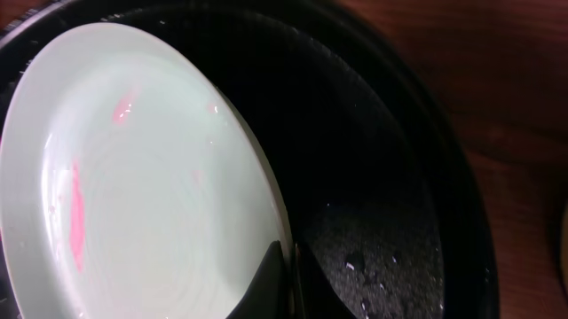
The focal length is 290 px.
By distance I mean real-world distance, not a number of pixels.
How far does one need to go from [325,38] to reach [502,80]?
0.332 feet

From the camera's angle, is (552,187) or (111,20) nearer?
(552,187)

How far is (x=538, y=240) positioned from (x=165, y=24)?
246mm

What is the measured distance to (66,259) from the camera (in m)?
0.17

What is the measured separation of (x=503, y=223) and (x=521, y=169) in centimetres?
3.0

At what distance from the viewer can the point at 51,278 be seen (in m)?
0.17

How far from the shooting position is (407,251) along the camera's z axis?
0.492 feet

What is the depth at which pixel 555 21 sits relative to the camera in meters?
0.16

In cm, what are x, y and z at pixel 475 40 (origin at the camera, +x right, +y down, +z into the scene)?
(11.1, -6.8, 16.3)

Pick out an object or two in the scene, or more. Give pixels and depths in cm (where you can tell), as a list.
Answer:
- wet tray [382, 177]: 15.7 cm
- plate [151, 177]

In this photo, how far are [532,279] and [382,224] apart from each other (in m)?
0.08

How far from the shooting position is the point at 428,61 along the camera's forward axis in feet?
0.54

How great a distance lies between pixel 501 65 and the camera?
0.522ft

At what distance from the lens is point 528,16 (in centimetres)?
16.1

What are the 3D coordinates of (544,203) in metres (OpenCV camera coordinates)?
(0.136, 0.023, 0.147)

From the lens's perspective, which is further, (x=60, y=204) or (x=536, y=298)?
(x=60, y=204)

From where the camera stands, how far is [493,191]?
0.496 ft
